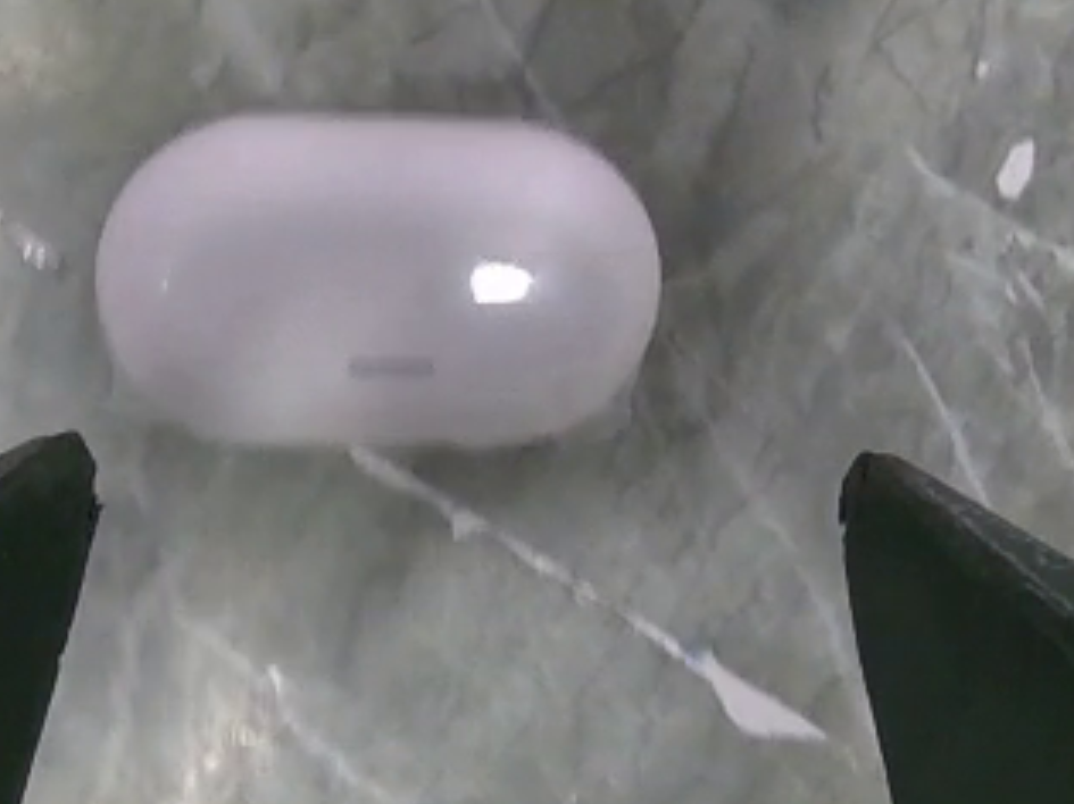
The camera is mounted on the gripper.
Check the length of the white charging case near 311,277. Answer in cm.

The length of the white charging case near 311,277 is about 6.8 centimetres.

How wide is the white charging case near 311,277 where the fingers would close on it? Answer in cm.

A gripper closing on the white charging case near 311,277 needs an opening of about 3.9 centimetres.

